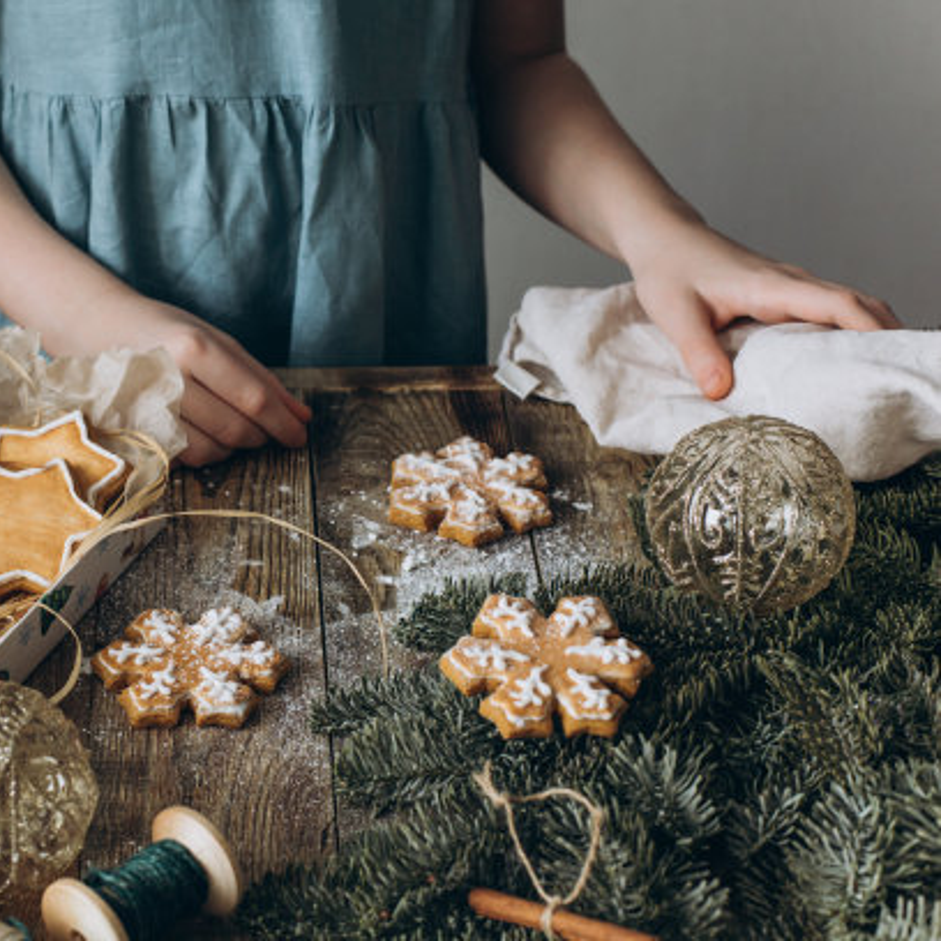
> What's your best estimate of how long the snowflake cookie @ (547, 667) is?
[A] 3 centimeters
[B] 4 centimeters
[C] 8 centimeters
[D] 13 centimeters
C
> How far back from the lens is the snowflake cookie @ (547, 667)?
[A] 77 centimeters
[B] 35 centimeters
A
